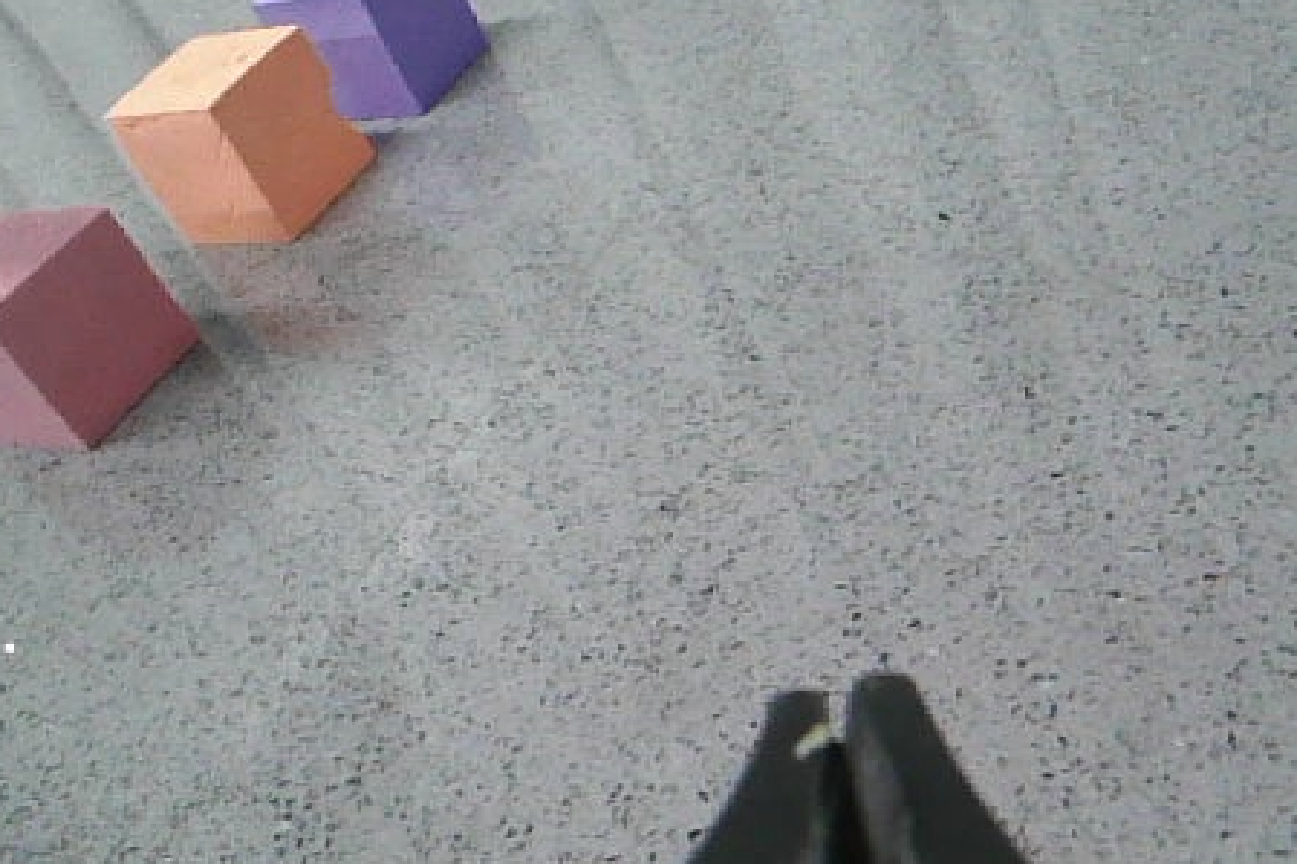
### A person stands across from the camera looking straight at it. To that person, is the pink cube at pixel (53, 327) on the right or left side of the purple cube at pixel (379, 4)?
right

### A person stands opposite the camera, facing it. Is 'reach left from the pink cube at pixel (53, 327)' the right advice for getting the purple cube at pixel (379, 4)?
yes

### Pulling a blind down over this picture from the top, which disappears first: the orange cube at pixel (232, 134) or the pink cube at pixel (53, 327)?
the orange cube

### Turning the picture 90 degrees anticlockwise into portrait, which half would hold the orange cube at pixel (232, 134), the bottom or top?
bottom

